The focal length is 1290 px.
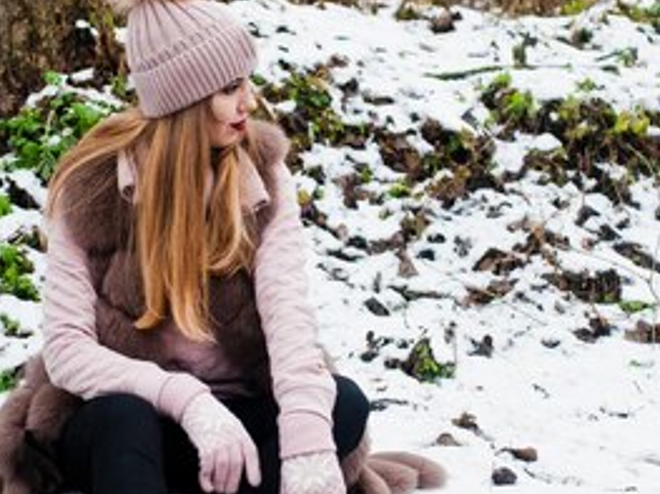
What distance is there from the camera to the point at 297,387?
3.09m

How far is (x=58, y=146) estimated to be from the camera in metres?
4.92

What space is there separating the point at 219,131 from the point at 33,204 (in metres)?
1.80

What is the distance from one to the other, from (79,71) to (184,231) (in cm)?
224

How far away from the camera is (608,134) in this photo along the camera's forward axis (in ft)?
18.0

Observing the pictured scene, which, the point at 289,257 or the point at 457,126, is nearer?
the point at 289,257

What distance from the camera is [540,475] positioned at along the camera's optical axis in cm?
374

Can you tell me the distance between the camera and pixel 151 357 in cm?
332

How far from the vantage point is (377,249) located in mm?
4998

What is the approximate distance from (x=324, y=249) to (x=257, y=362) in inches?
63.1

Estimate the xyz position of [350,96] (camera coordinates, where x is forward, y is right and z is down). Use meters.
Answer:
(5.61, 0.09, -0.65)

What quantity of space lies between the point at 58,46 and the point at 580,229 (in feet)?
7.27

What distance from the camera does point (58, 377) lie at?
3198 mm

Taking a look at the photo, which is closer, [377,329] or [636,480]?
[636,480]

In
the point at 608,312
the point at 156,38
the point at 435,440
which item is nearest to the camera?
the point at 156,38

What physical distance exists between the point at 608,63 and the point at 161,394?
11.4ft

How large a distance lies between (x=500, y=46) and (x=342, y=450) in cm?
333

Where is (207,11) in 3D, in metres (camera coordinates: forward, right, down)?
(3.22, -0.31, -0.59)

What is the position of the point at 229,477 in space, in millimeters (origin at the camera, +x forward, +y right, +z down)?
(2970, -232, 532)

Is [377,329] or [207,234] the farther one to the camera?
[377,329]

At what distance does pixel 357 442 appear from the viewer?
10.8ft

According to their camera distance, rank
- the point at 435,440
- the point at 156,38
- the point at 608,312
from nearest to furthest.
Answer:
the point at 156,38
the point at 435,440
the point at 608,312

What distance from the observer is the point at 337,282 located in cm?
480
